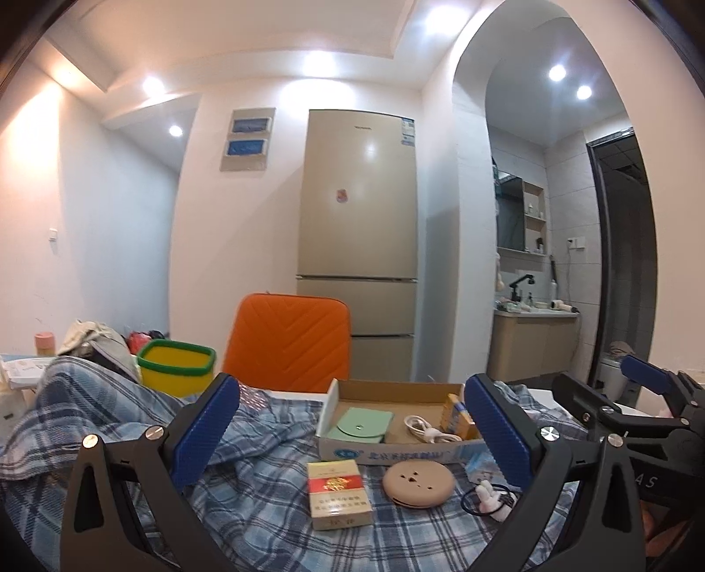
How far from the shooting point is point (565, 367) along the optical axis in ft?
4.759

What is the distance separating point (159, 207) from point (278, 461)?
11.950ft

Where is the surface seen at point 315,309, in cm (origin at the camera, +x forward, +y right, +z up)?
(72.0, -10.0, -3.3)

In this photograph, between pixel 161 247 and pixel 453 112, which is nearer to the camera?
pixel 453 112

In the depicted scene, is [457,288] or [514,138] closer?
[457,288]

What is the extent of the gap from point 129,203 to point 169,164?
2.811ft

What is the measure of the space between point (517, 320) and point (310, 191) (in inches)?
50.29

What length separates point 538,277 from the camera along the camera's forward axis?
6.044 ft

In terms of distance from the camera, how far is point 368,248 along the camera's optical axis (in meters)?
1.144

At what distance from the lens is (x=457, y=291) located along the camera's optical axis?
4.288 feet

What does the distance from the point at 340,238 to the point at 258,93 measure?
1.455 meters

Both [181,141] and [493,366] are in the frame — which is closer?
[493,366]

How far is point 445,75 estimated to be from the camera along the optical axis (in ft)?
3.983

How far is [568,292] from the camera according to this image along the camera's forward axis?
165.5 centimetres

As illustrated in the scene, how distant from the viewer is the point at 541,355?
1394mm

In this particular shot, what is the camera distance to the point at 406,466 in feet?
0.893

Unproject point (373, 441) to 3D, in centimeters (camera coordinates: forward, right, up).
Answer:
(31.0, 2.6, -18.5)

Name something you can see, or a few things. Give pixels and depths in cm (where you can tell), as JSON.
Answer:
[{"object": "cigarette pack", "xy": [337, 495], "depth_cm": 21.1}, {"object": "round beige case", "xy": [418, 483], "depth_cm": 24.0}, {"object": "blue plaid shirt", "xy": [132, 432]}]
